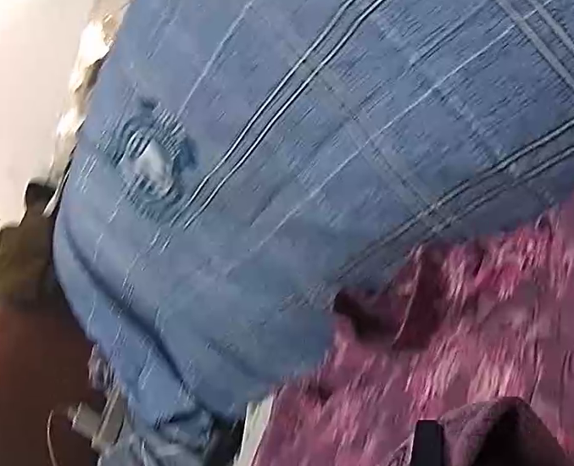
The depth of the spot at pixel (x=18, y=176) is 1.140 m.
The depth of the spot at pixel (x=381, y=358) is 0.390 m.
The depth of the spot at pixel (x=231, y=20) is 0.393 m.
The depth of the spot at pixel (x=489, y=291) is 0.327 m.
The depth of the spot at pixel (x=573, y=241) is 0.268 m.
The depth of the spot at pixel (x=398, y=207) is 0.369 m.
